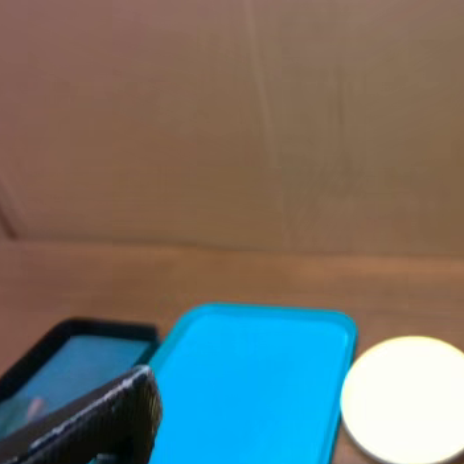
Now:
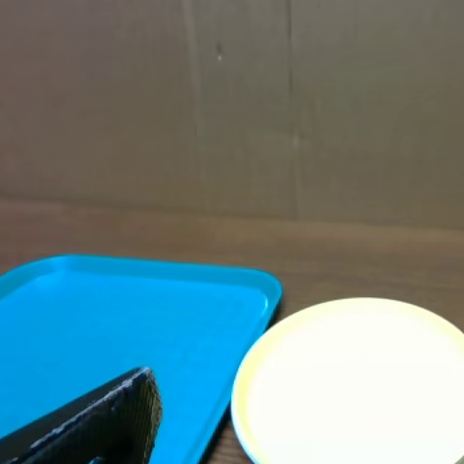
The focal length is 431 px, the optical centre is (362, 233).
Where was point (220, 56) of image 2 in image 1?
[290, 149]
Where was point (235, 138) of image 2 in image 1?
[304, 202]
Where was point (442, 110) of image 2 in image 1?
[458, 180]
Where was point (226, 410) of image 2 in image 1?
[339, 420]
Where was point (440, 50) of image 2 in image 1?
[455, 140]
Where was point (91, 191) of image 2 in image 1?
[198, 240]
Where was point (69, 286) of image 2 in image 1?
[215, 330]
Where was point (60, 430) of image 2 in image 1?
on the gripper
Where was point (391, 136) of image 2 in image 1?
[421, 198]
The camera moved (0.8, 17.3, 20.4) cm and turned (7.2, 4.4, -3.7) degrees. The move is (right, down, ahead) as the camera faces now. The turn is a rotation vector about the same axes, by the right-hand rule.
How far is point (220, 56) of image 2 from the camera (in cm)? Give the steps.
In image 1: (290, 149)
Lens distortion: small
Corrected for the turn = (290, 149) rotated by (-7.2, -4.4, 3.7) degrees = (261, 198)
Parallax in y = 198 - 56 = 142 px
Pixels from centre = 198 - 233 = -35 px
Depth = (focal length × move down - pixels from centre × move ahead) / parallax = (431 × 17.3 - (-35) × 20.4) / 142 = (7456.3 - (-714)) / 142 = 8170.3 / 142 = 57.5 cm
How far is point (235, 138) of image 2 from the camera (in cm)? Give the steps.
In image 1: (304, 202)
Lens distortion: small
Corrected for the turn = (304, 202) rotated by (-7.2, -4.4, 3.7) degrees = (270, 251)
Parallax in y = 251 - 138 = 113 px
Pixels from centre = 251 - 233 = 18 px
Depth = (focal length × move down - pixels from centre × move ahead) / parallax = (431 × 17.3 - 18 × 20.4) / 113 = (7456.3 - 367.2) / 113 = 7089.1 / 113 = 62.7 cm
